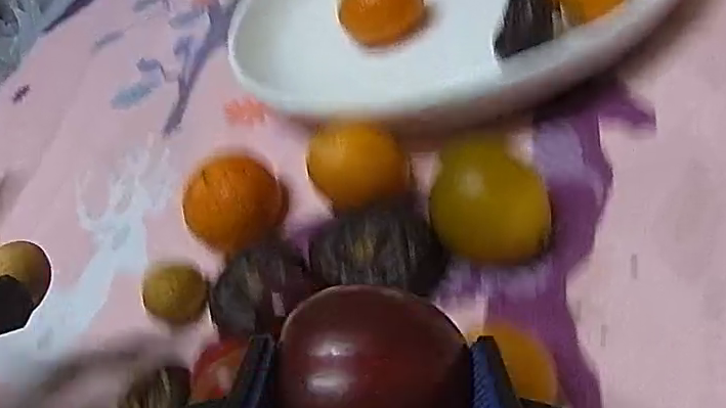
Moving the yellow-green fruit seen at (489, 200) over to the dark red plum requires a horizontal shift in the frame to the left.
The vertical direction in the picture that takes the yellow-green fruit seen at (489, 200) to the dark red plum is down.
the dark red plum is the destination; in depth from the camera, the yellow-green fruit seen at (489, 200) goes closer
